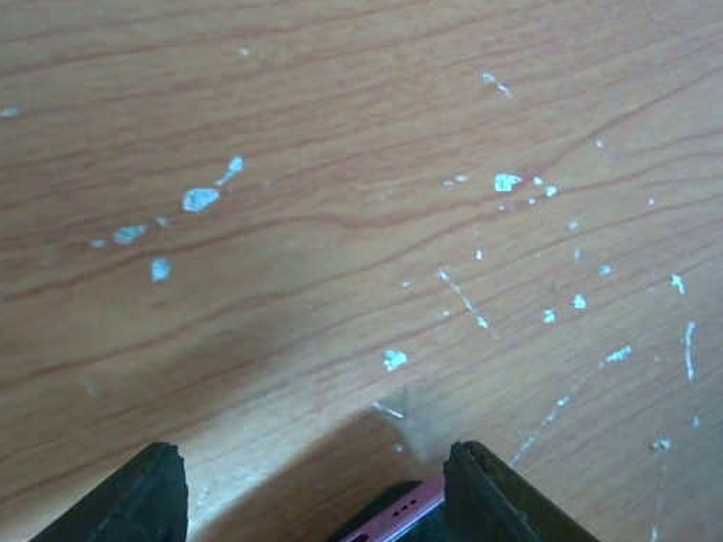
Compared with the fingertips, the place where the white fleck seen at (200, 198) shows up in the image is higher.
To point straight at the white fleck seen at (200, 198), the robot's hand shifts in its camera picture up.
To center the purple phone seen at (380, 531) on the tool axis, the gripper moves 1.4 cm to the right and 2.9 cm down.
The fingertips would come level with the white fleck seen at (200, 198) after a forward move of 3.7 cm.
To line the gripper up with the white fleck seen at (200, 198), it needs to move 2.4 cm to the left.
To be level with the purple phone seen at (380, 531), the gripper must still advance 1.3 cm.
